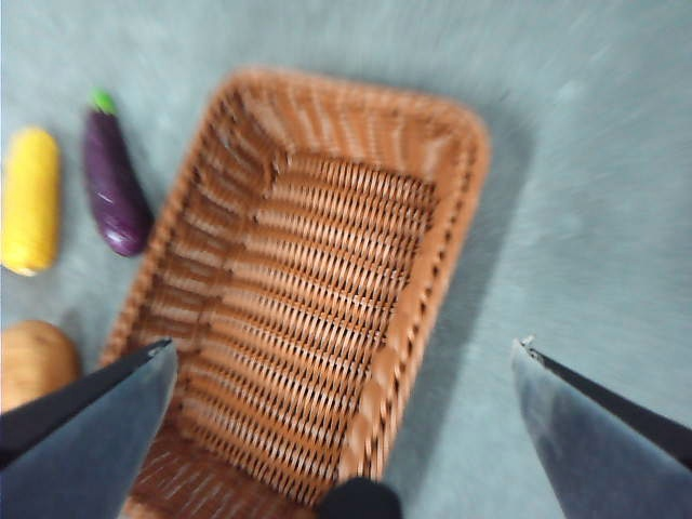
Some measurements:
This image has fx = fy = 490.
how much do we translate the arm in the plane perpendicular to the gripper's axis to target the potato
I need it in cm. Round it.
22 to the left; 12 down
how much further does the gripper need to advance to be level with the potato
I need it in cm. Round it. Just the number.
18
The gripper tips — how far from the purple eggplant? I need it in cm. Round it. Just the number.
29
